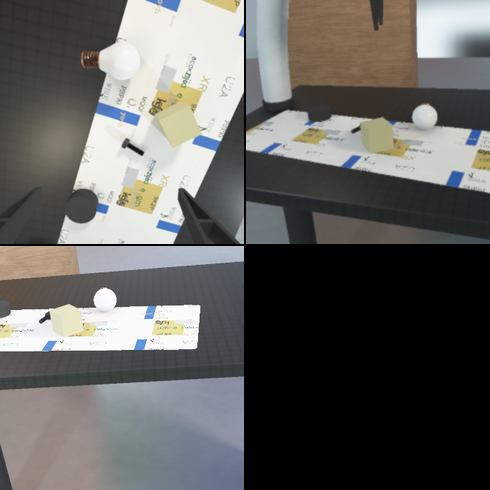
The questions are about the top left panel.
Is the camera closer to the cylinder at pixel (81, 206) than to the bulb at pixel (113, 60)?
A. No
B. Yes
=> A
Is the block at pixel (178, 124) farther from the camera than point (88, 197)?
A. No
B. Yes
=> A
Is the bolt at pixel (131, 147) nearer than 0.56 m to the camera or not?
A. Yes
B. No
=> A
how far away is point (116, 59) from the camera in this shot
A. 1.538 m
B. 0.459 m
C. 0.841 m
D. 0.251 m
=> D
